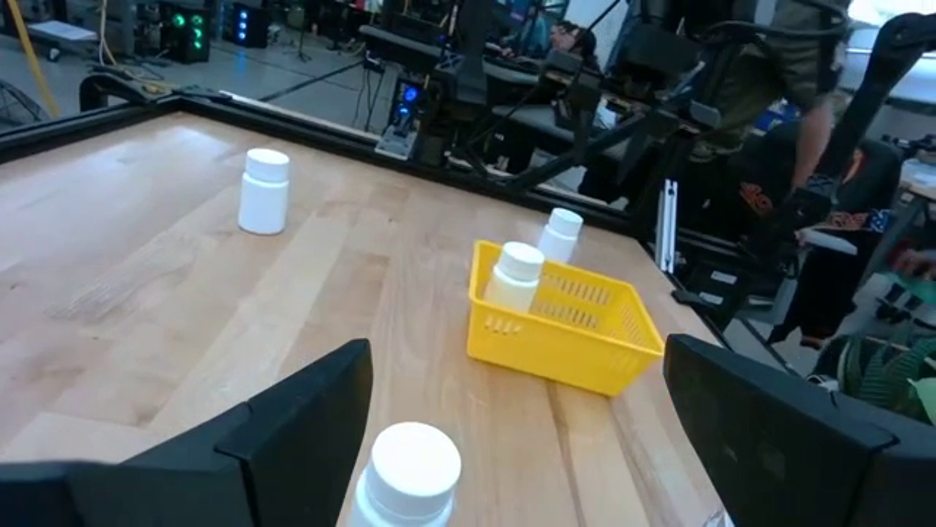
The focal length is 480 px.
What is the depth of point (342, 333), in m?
0.34
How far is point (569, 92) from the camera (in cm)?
46.5
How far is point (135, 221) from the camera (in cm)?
38.3
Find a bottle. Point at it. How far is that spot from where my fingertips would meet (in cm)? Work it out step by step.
Where the fingertips would meet: at (515, 351), depth ≈ 11.0 cm
Bottle: at (404, 491), depth ≈ 16.9 cm
Forward = object depth − fingertip depth = 16.9 − 11.0 = 5.9 cm
Right of the fingertips ≈ -3.4 cm
Down from the fingertips ≈ 6.1 cm
Straight-line distance = √(forward² + right² + down²) = √(5.9² + (-3.4)² + 6.1²) = 9.1 cm
